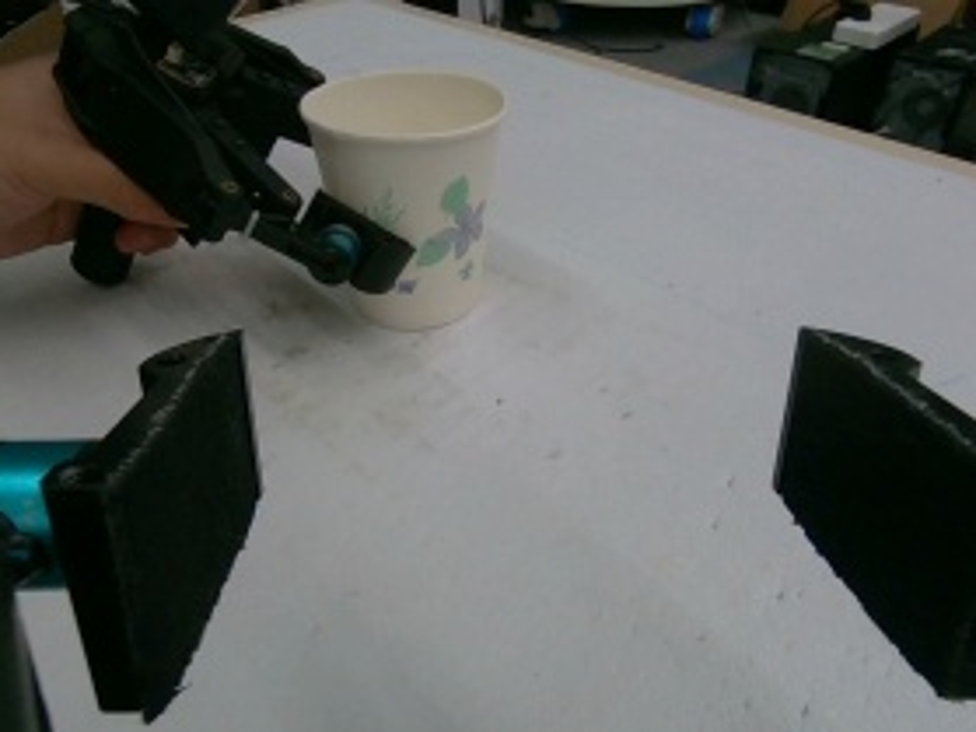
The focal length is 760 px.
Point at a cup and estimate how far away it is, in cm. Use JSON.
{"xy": [390, 145], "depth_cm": 24.5}
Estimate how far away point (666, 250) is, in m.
0.34
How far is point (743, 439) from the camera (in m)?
0.25
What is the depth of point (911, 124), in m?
1.51
